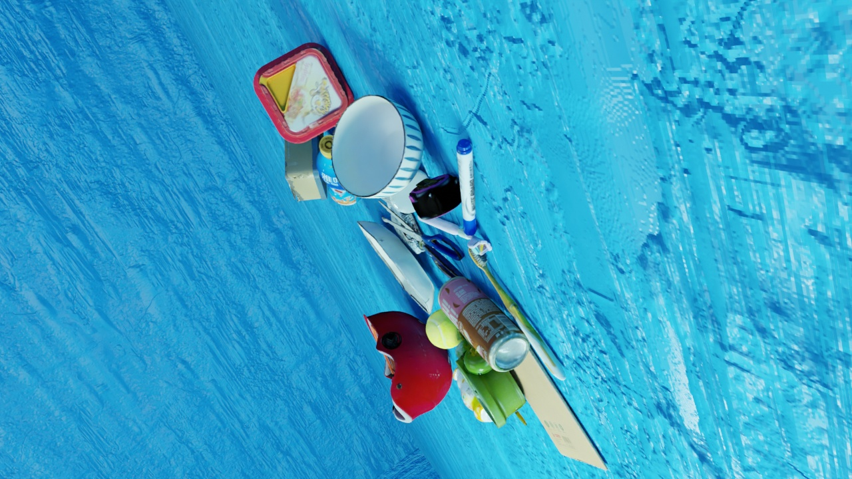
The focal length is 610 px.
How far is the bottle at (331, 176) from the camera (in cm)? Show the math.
Edge pixels: (323, 136), (349, 205)
Actual size ≈ 12.0 cm
Size in pixels = √((349 - 323)² + (205 - 136)²) = 74 px
Distance from the camera = focal length × actual size / size in pixels = 610 × 12.0 / 74 = 98.9 cm
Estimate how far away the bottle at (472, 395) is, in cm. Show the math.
Edge pixels: (454, 369), (486, 423)
Actual size ≈ 10.6 cm
Size in pixels = √((486 - 454)² + (423 - 369)²) = 63 px
Distance from the camera = focal length × actual size / size in pixels = 610 × 10.6 / 63 = 102.6 cm
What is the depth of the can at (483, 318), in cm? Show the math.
Edge pixels: (446, 282), (520, 363)
Actual size ≈ 14.1 cm
Size in pixels = √((520 - 446)² + (363 - 282)²) = 110 px
Distance from the camera = focal length × actual size / size in pixels = 610 × 14.1 / 110 = 78.2 cm
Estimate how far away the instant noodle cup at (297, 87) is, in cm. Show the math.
Edge pixels: (283, 55), (326, 130)
Actual size ≈ 12.6 cm
Size in pixels = √((326 - 283)² + (130 - 55)²) = 86 px
Distance from the camera = focal length × actual size / size in pixels = 610 × 12.6 / 86 = 89.4 cm
